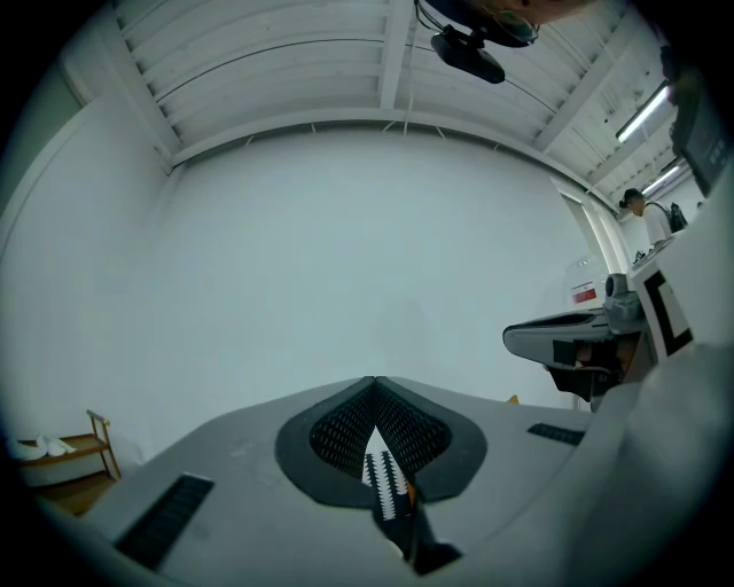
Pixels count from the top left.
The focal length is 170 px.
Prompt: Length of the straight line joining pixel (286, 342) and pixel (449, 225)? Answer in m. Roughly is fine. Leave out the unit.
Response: 0.97

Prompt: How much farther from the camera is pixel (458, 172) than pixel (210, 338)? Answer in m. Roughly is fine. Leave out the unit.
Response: 0.44

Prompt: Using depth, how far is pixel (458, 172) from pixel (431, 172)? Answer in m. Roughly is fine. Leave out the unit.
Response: 0.24

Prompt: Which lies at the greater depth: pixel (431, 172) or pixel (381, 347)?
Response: pixel (431, 172)

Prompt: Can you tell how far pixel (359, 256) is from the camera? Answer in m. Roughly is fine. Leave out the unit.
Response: 0.75

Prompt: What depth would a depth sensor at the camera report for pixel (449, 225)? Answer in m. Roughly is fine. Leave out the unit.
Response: 0.86

